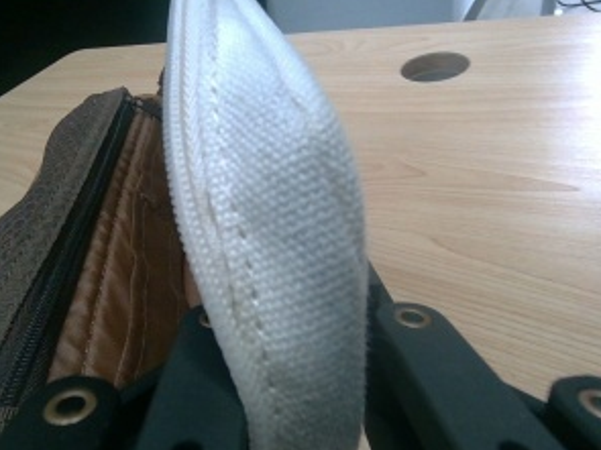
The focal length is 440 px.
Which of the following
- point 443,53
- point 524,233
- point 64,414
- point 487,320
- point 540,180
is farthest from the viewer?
point 443,53

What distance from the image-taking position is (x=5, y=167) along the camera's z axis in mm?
388

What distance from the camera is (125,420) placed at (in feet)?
0.196

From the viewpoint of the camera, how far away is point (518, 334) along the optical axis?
0.592ft

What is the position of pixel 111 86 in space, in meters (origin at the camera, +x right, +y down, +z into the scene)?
(-0.218, -0.160, 0.486)

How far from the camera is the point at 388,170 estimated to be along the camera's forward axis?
271 mm

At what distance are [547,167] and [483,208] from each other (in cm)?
4.4

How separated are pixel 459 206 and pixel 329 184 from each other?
18.9cm

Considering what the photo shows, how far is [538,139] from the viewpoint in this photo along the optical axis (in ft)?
0.868

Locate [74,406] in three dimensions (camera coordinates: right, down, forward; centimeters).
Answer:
(-3.1, 2.5, 5.8)

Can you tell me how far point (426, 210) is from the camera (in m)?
0.239

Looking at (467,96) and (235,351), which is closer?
(235,351)

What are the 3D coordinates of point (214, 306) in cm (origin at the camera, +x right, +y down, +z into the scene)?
(-1.2, 1.1, 6.0)

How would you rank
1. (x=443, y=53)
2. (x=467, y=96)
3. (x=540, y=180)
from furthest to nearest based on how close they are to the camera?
(x=443, y=53), (x=467, y=96), (x=540, y=180)

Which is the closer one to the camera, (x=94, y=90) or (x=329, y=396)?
(x=329, y=396)

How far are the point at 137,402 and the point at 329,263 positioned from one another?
0.035 metres

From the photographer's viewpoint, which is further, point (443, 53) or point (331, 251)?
point (443, 53)

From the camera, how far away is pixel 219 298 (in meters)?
0.060

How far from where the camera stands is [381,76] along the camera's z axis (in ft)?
1.180

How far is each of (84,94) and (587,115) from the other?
47.5cm

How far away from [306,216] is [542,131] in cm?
25.3

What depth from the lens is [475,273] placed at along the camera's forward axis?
20.4 cm

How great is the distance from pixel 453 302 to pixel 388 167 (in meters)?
0.102
